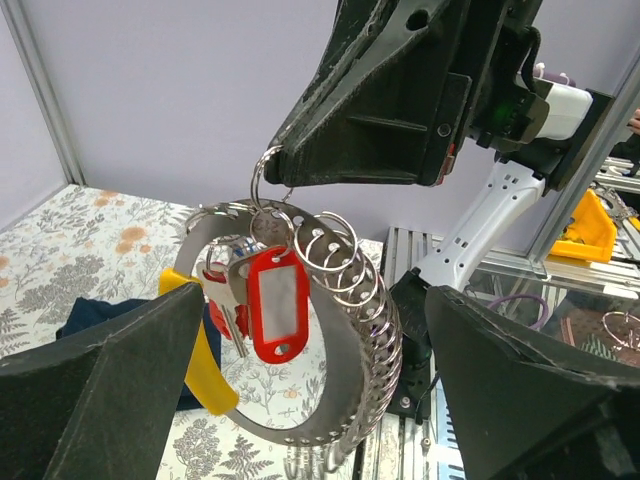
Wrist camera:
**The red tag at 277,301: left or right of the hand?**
Left, judging by the image.

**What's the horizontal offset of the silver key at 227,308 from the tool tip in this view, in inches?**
My estimate is 1.3 inches left.

